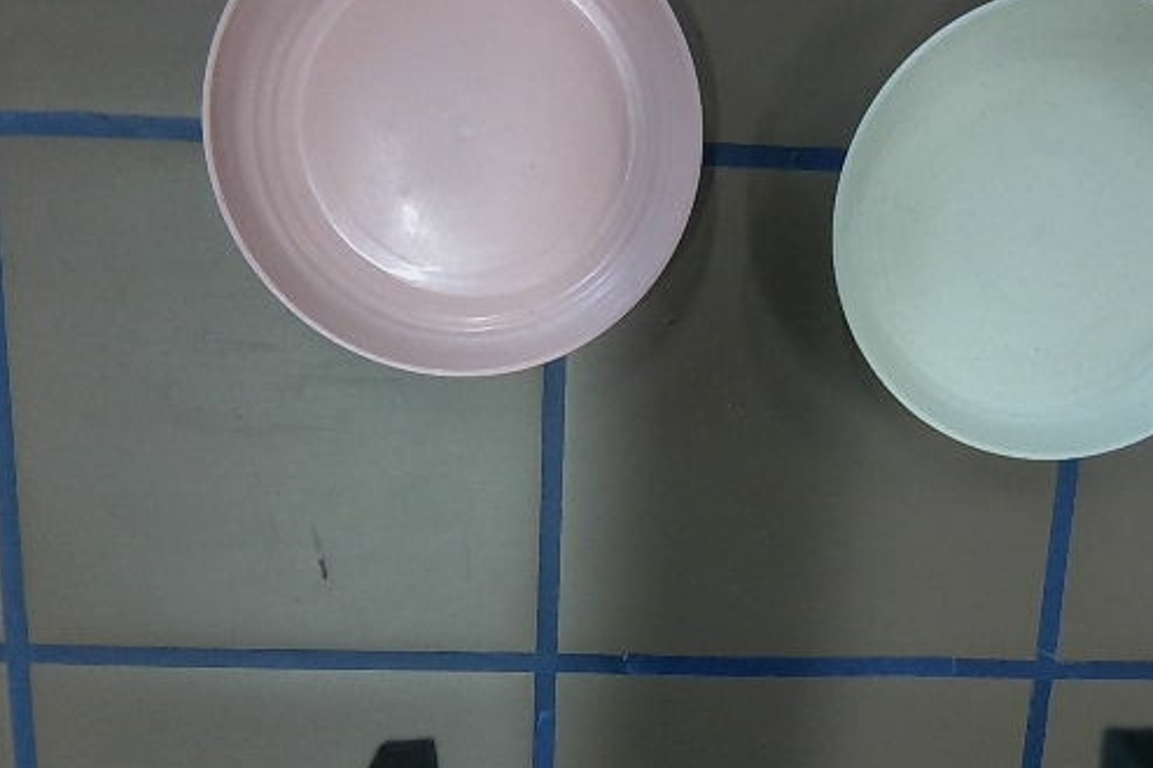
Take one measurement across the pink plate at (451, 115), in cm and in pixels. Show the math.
Real size ≈ 20.4 cm
Opposite edges: (204, 123), (699, 123)
Apparent size = 699 - 204 = 495 px
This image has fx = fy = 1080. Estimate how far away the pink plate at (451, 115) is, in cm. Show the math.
Depth = focal length · real size / apparent size = 1080 · 20.4 / 495 = 44.5 cm
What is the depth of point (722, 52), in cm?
46.6
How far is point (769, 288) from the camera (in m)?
0.488
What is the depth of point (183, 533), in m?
0.496
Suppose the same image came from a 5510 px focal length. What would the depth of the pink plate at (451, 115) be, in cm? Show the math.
Depth = focal length · real size / apparent size = 5510 · 20.4 / 495 = 227.1 cm
